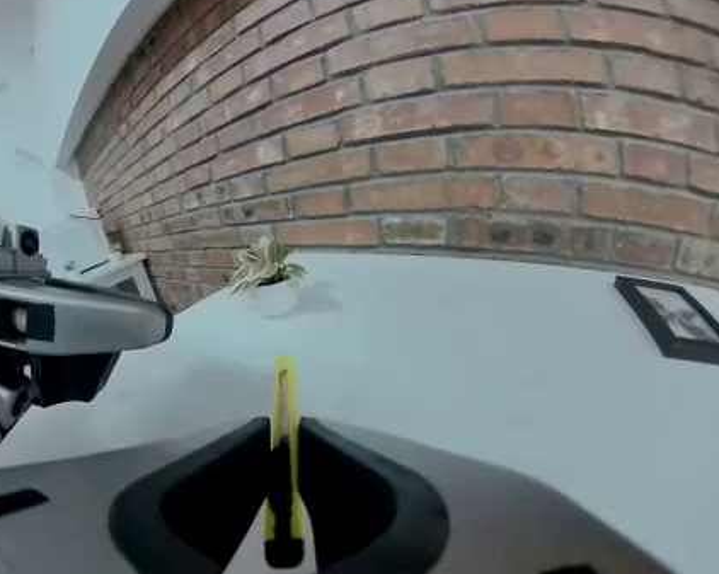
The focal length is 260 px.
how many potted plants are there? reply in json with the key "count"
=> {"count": 1}
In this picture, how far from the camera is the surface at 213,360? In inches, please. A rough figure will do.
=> 8
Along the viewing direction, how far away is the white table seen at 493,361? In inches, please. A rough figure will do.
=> 8
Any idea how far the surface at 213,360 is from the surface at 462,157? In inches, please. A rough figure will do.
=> 16
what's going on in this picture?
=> a gripper is holding a thin yellow object over a white surface, with a small plant in a white pot and a black picture frame near a brick wall.
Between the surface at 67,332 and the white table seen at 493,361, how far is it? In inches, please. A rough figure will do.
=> 11
